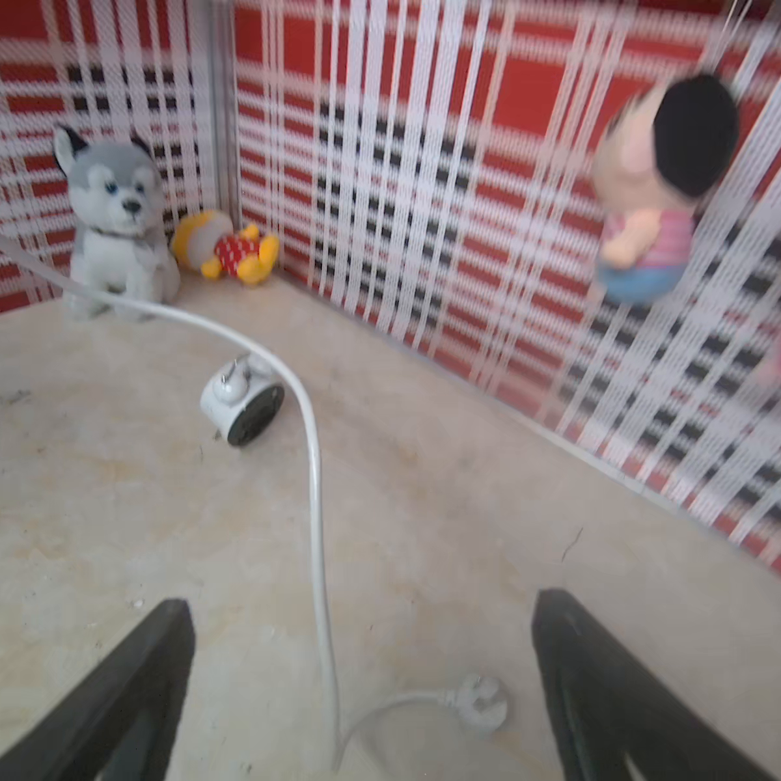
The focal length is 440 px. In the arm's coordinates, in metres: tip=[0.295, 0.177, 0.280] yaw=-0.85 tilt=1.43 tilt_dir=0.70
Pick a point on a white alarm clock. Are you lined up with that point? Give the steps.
White alarm clock: at (243, 394)
Spot straight below the gripper: below the image
Gap right in the image ≈ -0.094 m
Gap up in the image ≈ 0.306 m
Image right, in the arm's axes = (cos(yaw), sin(yaw)) = (cos(-0.85), sin(-0.85)) = (0.660, -0.751)
Image up, in the arm's axes = (-sin(yaw), cos(yaw)) = (0.751, 0.660)
Move = gap right × image right + gap up × image up = -0.094 × (0.660, -0.751) + 0.306 × (0.751, 0.660) = (0.168, 0.273) m
Goal = tip + move = (0.295, 0.177) + (0.168, 0.273) = (0.463, 0.450) m
Length of the move = √(0.168² + 0.273²) = 0.321 m
Lined up (within 0.02 m)? 0.321 ≥ 0.02, so no
